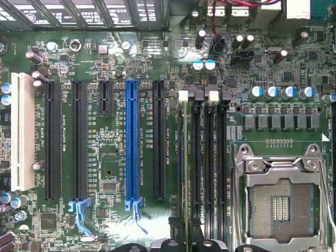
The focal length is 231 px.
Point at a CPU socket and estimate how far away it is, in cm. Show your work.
Location: (280, 202)
Endpoints: (233, 207), (331, 207)
Apparent span = 331 - 233 = 98 px
True span ≈ 7.6 cm
Depth = focal length × true span / apparent span = 231 × 7.6 / 98 = 17.9 cm
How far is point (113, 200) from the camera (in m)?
0.179
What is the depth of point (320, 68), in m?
0.185
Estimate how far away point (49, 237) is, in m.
0.178
